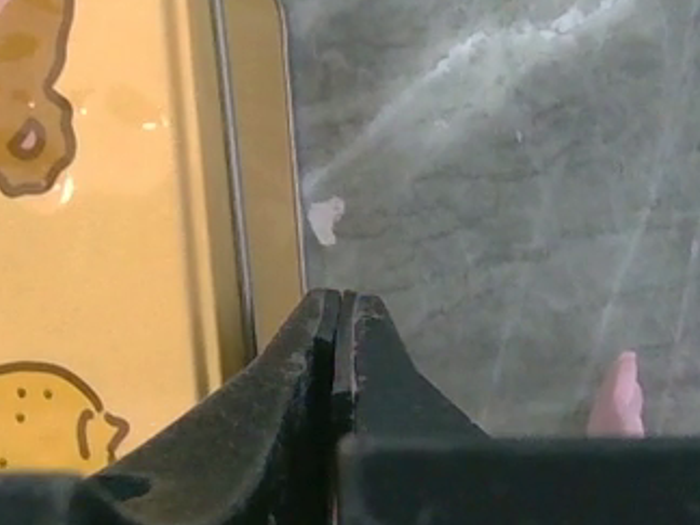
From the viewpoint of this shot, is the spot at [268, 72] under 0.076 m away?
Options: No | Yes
No
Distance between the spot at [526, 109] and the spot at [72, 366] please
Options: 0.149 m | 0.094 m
0.094 m
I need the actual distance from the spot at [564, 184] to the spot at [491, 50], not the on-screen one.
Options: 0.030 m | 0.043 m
0.030 m
